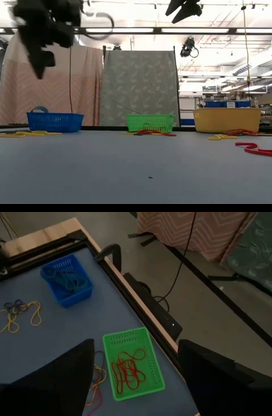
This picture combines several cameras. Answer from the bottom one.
farther object (the surface at 82,364 | the surface at 232,354): surface at 232,354
depth of the surface at 201,321 (mm): 1542
the surface at 45,340 depth (from camera) (mm): 485
shallower of the surface at 258,278 and the surface at 126,361: surface at 126,361
point-to-point distance the surface at 51,338–the surface at 45,340 (mm): 16
viewer distance to the surface at 51,338 (mm): 489
the surface at 232,354 distance from the surface at 258,278 (mm): 690
